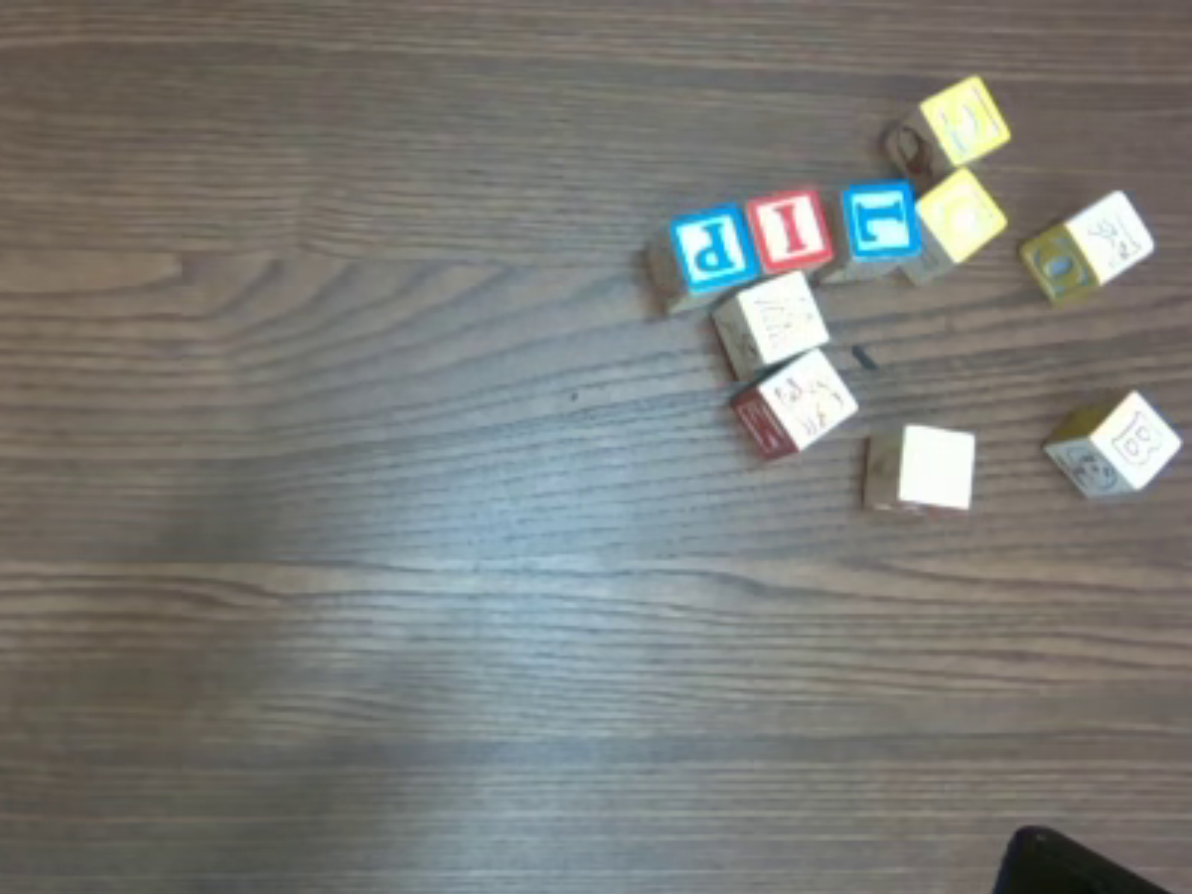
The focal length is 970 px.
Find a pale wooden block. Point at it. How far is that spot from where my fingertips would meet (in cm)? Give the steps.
Where the fingertips would meet: pixel (461, 881), depth ≈ 9.5 cm
Pale wooden block: pixel (770, 323), depth ≈ 37.7 cm
Ahead = object depth − fingertip depth = 37.7 − 9.5 = 28.2 cm
Right of the fingertips ≈ 11.7 cm
Down from the fingertips ≈ -11.8 cm
Straight-line distance = √(ahead² + right² + down²) = √(28.2² + 11.7² + (-11.8)²) = 32.7 cm
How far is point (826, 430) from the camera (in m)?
0.406
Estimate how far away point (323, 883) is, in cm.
37.5
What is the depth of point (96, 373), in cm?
37.7
